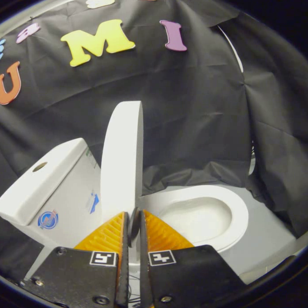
camera to pixel [226, 153] distance pls
Use m. Answer: 0.991 m
From this vantage point, how far off is the toilet bowl located at [237, 207]? Use m. Answer: 0.397 m
Tell me if the cistern located at [41, 185] is nearer to the camera than 0.1 m. Reply YES or NO. Answer: NO
Looking at this photo, is pixel [243, 105] farther from the camera than the black cloth wall located at [201, 105]? Reply YES or NO. Answer: NO
Camera distance of pixel [113, 103]? Use m. Answer: 0.795 m
Give me the depth of pixel [138, 74]. Use m. Answer: 0.726 m
quick check: pixel [219, 151] or pixel [226, 222] closer to cam? Answer: Pixel [226, 222]
